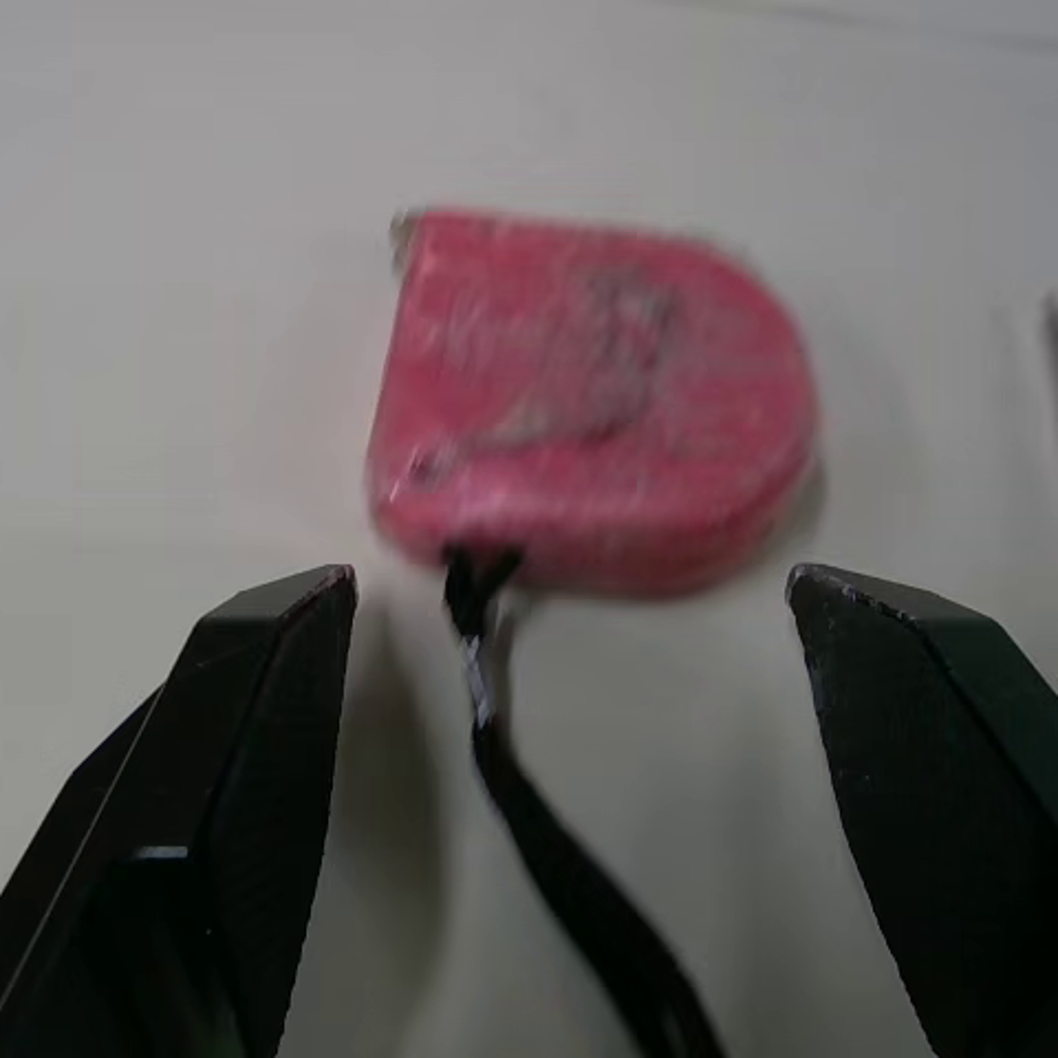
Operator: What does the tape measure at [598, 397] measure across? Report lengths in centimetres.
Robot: around 5.9 cm
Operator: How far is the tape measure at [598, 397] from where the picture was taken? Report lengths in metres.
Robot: around 0.114 m
